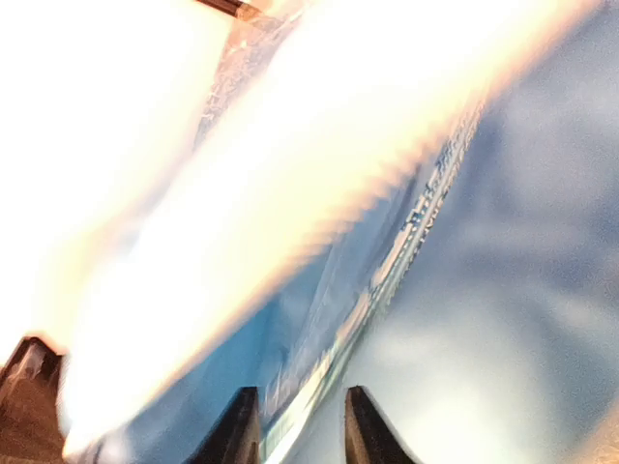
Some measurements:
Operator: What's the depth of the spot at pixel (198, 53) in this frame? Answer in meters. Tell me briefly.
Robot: Depth: 0.560 m.
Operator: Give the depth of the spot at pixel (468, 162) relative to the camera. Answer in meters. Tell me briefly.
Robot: Approximately 0.156 m.
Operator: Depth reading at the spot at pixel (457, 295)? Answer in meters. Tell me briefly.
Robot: That's 0.151 m.
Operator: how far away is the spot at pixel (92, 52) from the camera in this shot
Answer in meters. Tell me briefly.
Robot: Estimated at 0.448 m.
